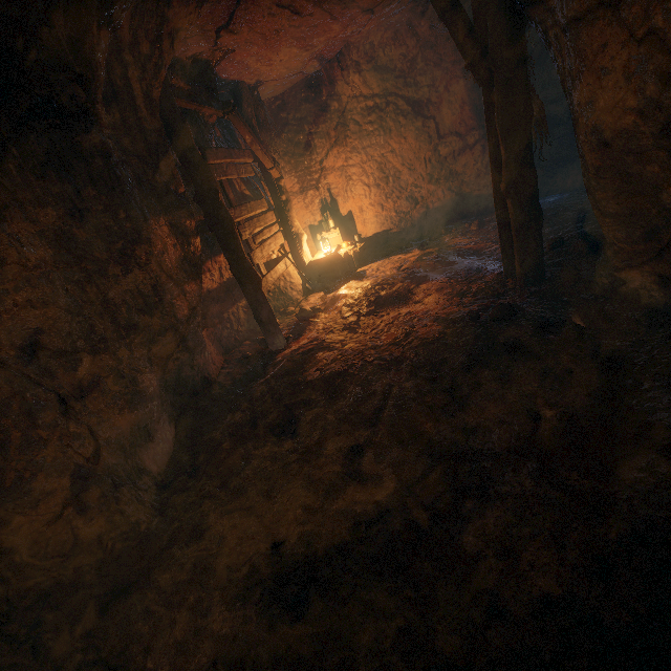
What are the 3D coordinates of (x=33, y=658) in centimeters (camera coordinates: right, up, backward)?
(-206, -221, -229)

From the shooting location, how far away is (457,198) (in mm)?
9266

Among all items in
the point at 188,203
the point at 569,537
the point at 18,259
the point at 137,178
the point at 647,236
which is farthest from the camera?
the point at 188,203

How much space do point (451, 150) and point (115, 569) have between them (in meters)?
10.1

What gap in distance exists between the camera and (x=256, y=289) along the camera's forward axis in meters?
5.48

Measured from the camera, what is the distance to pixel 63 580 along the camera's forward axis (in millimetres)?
2371

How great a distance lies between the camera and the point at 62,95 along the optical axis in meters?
3.27

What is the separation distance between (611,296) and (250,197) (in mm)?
6672

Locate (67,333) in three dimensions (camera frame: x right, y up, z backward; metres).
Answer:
(-2.64, 0.02, -3.31)

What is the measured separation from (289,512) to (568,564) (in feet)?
6.25

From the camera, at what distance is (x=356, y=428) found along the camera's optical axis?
331 centimetres

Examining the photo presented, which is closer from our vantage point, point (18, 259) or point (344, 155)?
point (18, 259)

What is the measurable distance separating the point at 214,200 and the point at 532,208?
172 inches

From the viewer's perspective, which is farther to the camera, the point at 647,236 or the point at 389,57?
the point at 389,57

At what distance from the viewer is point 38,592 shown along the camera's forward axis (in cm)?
230

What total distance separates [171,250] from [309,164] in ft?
19.6

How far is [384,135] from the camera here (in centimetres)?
845

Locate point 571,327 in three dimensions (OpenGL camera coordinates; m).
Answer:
(2.38, 0.08, -3.37)

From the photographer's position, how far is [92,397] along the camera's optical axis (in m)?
3.40

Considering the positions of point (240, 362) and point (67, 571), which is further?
point (240, 362)

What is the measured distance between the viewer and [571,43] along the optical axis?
285cm

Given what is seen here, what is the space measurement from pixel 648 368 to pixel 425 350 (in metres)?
2.02

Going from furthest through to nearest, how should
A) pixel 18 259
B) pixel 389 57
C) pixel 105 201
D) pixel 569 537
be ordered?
pixel 389 57, pixel 105 201, pixel 18 259, pixel 569 537
